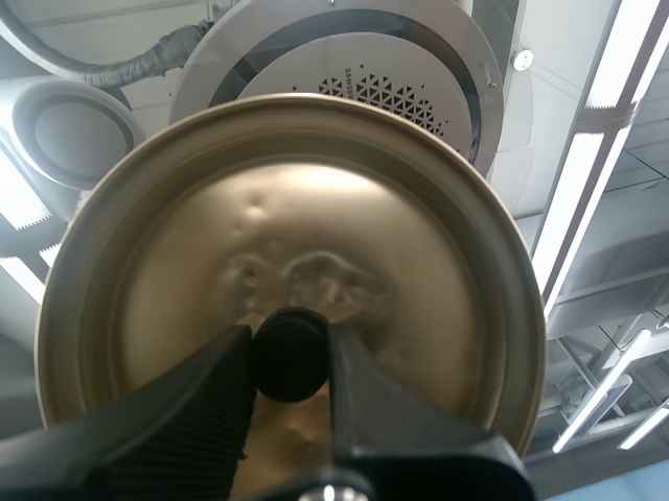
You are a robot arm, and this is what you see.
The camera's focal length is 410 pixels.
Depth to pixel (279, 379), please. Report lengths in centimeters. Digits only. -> 12.5
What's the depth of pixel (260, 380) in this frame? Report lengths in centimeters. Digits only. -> 12.5
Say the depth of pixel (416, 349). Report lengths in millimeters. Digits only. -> 152
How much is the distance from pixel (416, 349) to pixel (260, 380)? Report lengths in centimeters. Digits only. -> 5.9
